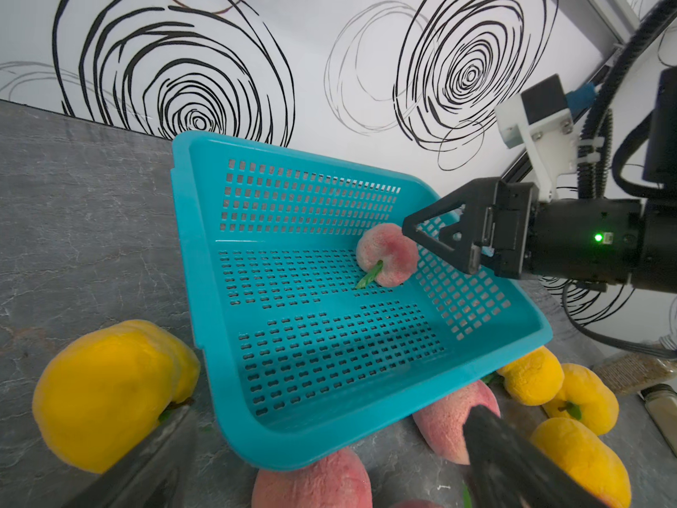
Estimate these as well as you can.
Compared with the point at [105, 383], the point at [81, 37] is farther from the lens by 0.199 m.
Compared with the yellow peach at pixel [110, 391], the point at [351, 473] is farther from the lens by 0.031 m.
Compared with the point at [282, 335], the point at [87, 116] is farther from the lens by 0.106 m.
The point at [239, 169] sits 0.287 m from the camera.
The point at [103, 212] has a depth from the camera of 0.282 m.
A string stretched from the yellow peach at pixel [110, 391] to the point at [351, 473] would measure 0.138 m.
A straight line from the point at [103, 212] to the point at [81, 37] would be 0.225 m long.
